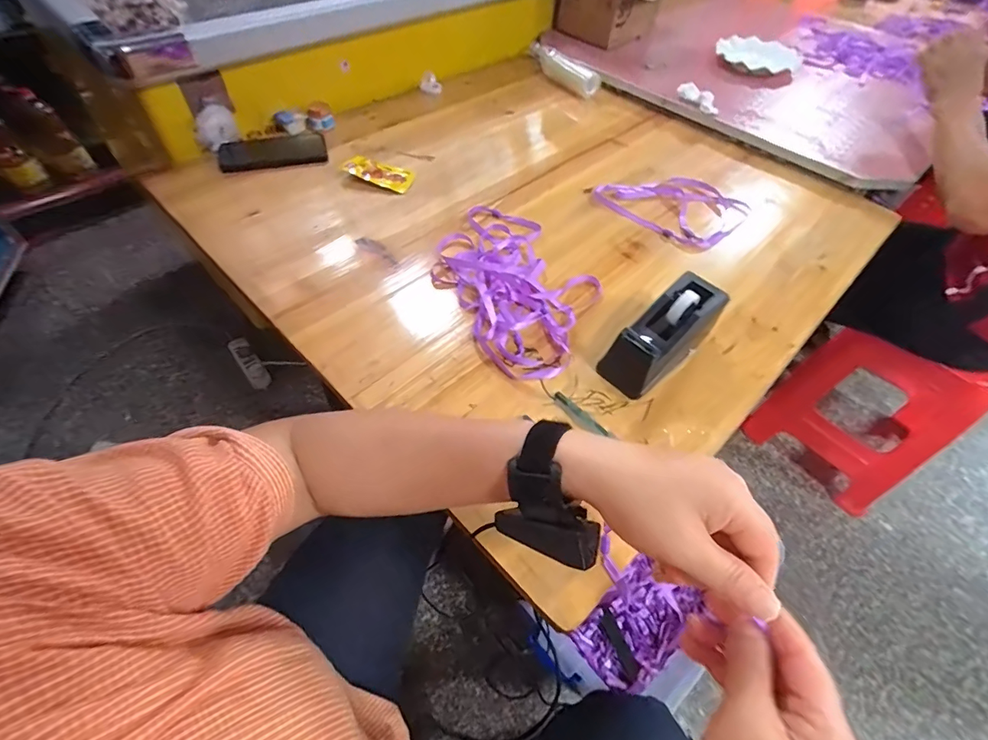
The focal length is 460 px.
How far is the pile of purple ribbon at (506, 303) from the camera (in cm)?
58.4
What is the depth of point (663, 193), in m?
0.72
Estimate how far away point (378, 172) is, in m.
0.70
